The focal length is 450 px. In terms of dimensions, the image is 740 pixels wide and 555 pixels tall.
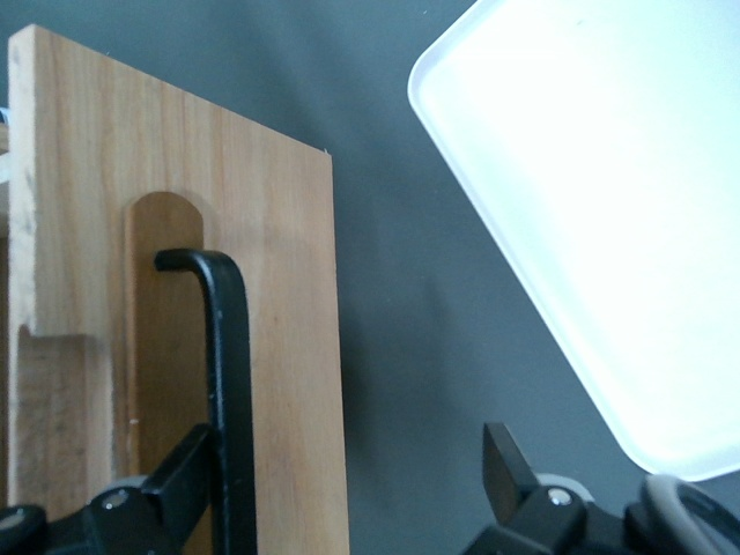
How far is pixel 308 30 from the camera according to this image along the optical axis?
1.549ft

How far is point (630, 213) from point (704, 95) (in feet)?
0.29

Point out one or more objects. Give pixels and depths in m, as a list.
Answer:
- black handle [227, 382]: 0.137 m

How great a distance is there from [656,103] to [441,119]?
0.536ft

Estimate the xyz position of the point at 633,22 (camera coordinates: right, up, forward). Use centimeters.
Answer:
(18.6, 18.5, 31.8)

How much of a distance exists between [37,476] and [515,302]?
314 millimetres

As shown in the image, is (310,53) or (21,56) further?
(310,53)

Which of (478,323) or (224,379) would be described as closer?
(224,379)

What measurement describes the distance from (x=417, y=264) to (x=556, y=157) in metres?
0.14

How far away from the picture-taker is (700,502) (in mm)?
96

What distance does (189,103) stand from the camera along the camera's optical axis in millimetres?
201

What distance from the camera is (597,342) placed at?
327 millimetres

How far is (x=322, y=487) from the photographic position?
0.801 feet

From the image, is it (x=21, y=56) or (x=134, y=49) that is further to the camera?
(x=134, y=49)

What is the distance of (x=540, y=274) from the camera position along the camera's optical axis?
1.146 feet

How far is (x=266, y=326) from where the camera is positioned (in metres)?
0.23

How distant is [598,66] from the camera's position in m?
0.33

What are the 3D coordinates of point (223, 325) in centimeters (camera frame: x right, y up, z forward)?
(-4.8, -1.5, 14.0)
